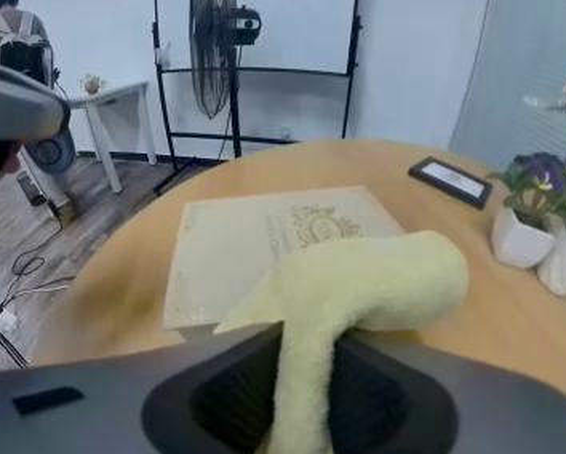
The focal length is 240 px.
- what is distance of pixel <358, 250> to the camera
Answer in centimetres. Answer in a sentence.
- The z-distance from the camera to pixel <358, 250> is 11.2 centimetres.
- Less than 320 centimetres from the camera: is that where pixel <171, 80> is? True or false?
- True
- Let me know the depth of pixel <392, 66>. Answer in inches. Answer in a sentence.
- Seen from the camera, pixel <392, 66> lies at a depth of 46.2 inches.
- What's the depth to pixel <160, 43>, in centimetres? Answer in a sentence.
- The depth of pixel <160, 43> is 122.3 centimetres.
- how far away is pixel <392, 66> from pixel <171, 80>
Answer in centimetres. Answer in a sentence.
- The distance of pixel <171, 80> from pixel <392, 66> is about 159.1 centimetres.
